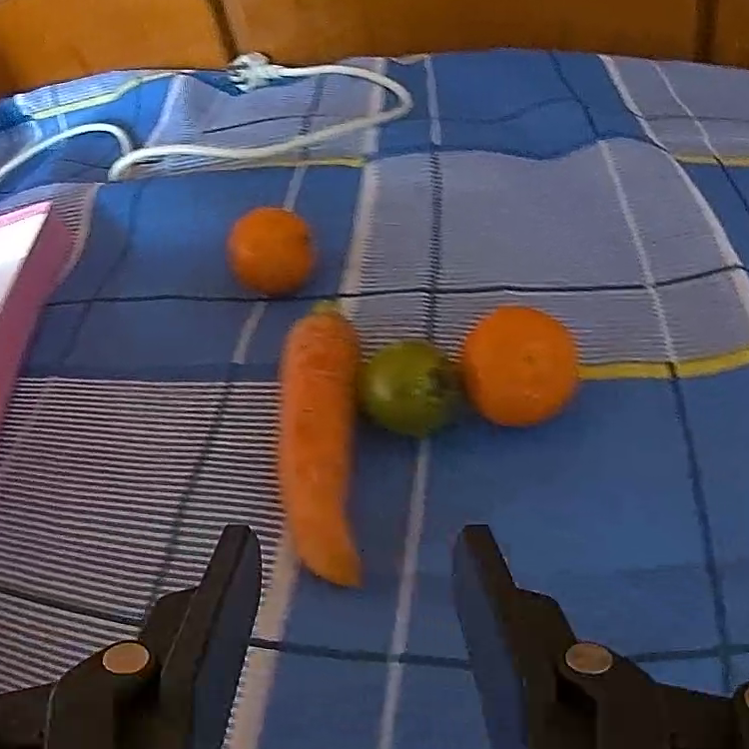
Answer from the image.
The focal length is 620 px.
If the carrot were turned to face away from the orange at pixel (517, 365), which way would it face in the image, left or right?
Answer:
Left.
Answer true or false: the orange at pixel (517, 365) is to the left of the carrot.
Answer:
False.
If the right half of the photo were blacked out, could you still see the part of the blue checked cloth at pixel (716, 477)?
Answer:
No.
